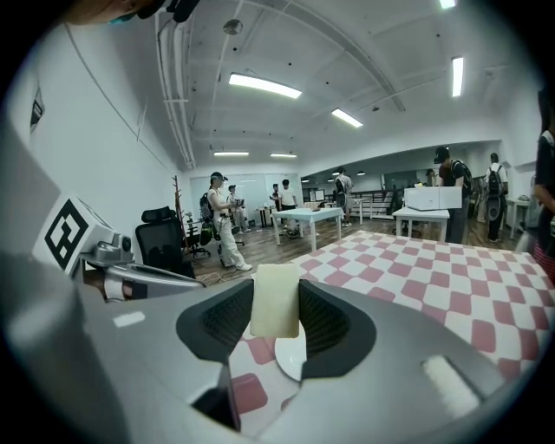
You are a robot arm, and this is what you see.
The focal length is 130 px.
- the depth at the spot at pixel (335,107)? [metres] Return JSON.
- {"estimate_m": 2.96}
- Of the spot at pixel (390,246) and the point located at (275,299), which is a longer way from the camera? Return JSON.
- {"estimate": "spot at pixel (390,246)"}
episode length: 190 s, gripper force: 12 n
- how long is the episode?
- the episode is 190 s long.
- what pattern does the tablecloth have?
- it has a checkered pattern in pinkish red and white.
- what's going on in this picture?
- a gripper holds a pale block in a big white room where several people are standing around tables.
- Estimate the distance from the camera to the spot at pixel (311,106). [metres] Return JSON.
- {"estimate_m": 2.97}
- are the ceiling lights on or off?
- the ceiling lights are on.
